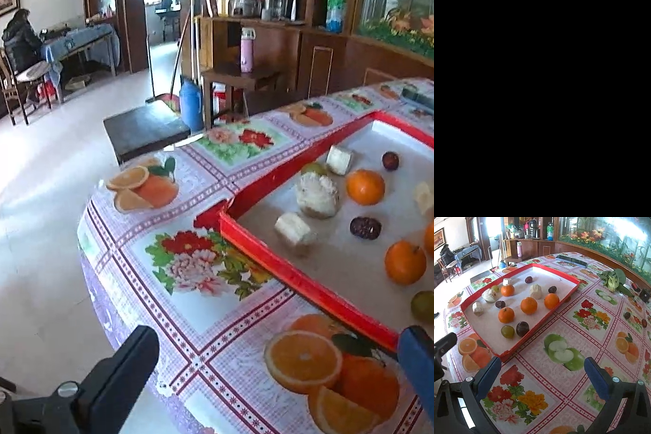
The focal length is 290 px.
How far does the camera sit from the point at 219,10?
1.588 m

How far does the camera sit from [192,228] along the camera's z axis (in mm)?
245

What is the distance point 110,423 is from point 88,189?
64.64 inches

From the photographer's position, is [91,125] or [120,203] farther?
[91,125]

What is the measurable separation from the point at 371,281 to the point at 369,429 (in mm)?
109

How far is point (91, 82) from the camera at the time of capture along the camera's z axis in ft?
10.776

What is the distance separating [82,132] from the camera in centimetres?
212.0

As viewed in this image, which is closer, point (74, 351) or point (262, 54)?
point (74, 351)

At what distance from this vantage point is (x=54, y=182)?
64.81 inches

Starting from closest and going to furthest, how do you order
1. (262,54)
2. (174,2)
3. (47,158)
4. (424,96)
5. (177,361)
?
(177,361) < (424,96) < (262,54) < (47,158) < (174,2)

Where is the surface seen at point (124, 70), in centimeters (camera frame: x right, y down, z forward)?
(-131.6, -194.7, 344.5)

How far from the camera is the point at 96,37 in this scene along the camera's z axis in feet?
9.327

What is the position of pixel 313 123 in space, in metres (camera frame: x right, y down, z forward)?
(0.122, -0.126, 0.359)

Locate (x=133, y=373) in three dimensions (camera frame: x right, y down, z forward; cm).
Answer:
(-3.0, 5.0, 8.5)

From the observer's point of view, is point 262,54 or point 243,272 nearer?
point 243,272

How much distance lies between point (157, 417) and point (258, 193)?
0.786 m

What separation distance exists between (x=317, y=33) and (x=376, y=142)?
1.277 metres

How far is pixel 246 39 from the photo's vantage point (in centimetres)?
130.4

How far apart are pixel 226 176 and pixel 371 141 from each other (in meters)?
0.203

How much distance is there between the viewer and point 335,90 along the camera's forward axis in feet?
4.656

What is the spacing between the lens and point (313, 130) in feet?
1.140

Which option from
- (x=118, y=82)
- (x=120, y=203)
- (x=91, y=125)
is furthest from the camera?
(x=118, y=82)

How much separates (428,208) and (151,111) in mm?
1074
